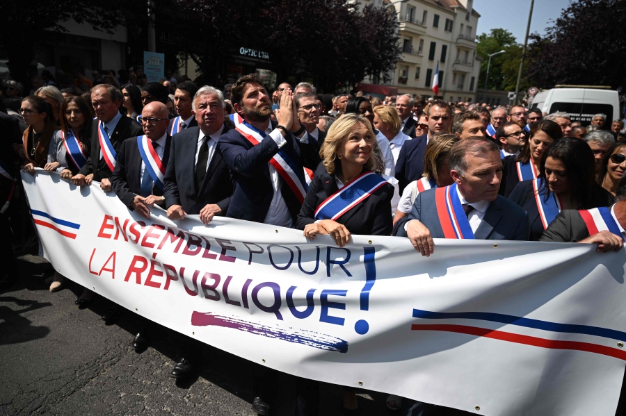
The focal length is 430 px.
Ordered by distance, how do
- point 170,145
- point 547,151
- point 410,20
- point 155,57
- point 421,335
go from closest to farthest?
point 421,335 < point 547,151 < point 170,145 < point 155,57 < point 410,20

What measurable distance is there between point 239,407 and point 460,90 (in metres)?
62.9

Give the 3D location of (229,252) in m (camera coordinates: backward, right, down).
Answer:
(-2.91, -0.56, 0.30)

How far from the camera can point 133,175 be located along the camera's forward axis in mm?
3633

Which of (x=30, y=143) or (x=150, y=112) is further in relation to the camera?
(x=30, y=143)

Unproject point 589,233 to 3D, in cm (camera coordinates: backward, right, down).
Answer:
(-223, 144, 13)

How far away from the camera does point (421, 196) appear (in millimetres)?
2467

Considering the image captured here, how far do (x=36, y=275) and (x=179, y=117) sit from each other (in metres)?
2.32

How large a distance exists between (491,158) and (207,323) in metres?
2.03

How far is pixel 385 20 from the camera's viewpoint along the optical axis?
27219 mm

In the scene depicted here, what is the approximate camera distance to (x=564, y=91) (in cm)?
1218

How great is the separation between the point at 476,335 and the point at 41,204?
404 cm

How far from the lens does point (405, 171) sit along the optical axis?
4.49 m

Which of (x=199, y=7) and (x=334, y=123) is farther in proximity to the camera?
(x=199, y=7)

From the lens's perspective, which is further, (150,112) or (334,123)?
(150,112)

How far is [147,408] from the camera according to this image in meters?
2.69

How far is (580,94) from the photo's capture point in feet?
39.5

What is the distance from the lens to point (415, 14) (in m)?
48.7

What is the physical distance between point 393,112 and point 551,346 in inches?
130

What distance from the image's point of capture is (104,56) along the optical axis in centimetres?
1759

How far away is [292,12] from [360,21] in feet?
30.6

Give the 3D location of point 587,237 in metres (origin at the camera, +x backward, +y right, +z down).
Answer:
(-2.20, 1.40, 0.15)

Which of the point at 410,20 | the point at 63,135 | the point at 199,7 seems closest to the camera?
the point at 63,135
